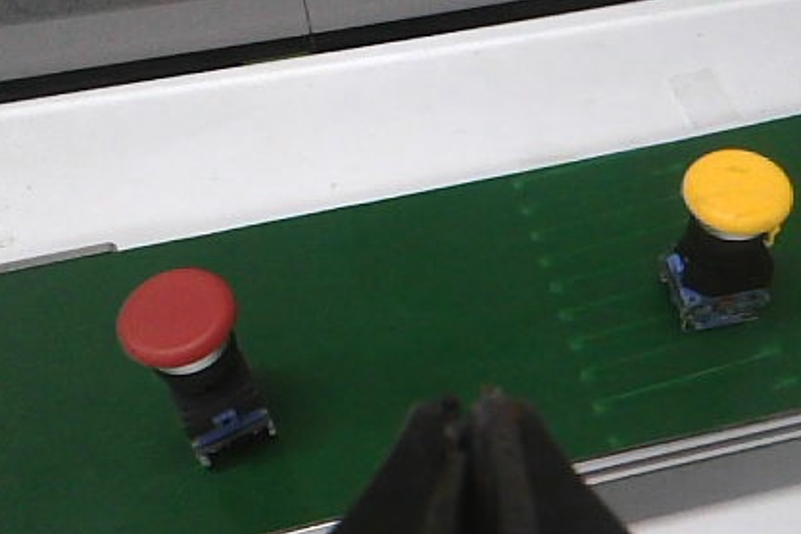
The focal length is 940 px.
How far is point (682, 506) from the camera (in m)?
0.404
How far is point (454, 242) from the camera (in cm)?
41.3
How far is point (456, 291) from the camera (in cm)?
39.7
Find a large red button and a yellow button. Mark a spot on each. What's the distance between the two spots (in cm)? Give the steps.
Large red button: pixel (179, 317), depth ≈ 30.5 cm
Yellow button: pixel (738, 193), depth ≈ 33.5 cm
Difference in the image plane ≈ 19.4 cm
Depth difference = 33.5 - 30.5 = 3.0 cm
Total distance = √(difference in the image plane² + depth difference²) = √(19.4² + 3.0²) = 19.6 cm
